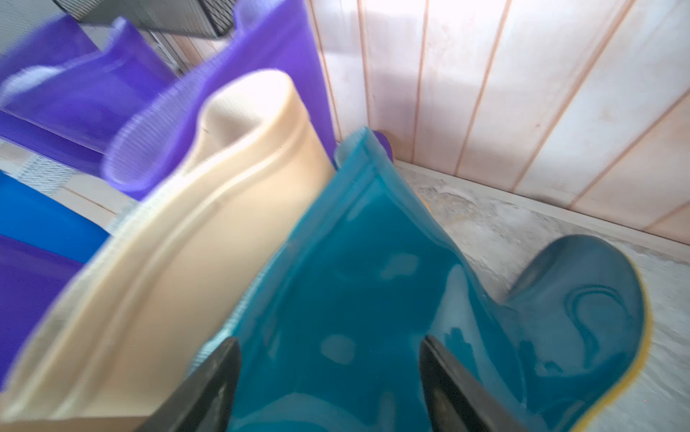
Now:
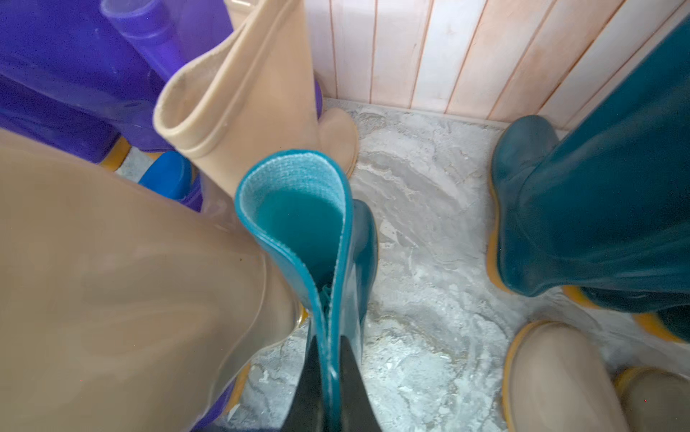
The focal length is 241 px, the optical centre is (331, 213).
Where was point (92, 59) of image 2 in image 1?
hidden
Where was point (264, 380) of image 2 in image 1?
out of view
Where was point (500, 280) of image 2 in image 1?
out of view
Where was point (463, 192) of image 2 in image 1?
hidden
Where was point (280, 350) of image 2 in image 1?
out of view
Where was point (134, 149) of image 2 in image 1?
hidden
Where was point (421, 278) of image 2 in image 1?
out of view
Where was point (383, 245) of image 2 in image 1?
hidden
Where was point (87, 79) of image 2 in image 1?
hidden
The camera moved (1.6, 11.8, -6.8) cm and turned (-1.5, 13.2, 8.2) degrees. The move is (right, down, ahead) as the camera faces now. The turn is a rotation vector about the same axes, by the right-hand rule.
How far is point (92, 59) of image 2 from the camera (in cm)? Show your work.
Same point in image 1: hidden, so can't triangulate
Depth ≈ 29.6 cm
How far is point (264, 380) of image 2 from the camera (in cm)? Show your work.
Same point in image 1: out of view, so can't triangulate
Depth ≈ 30.5 cm
